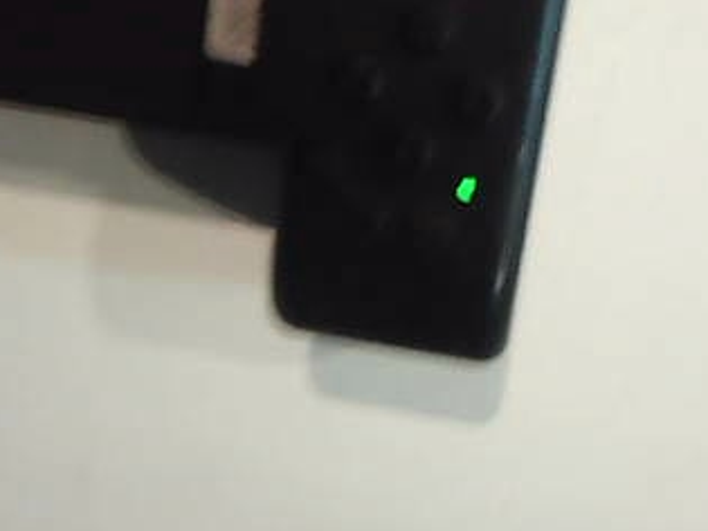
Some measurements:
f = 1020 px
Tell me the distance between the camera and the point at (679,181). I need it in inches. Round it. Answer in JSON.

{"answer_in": 7}

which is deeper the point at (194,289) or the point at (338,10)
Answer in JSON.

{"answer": "point at (194,289)"}

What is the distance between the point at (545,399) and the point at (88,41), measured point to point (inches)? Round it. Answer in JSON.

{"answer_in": 4}

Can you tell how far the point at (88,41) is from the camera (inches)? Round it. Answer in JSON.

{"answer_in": 7}

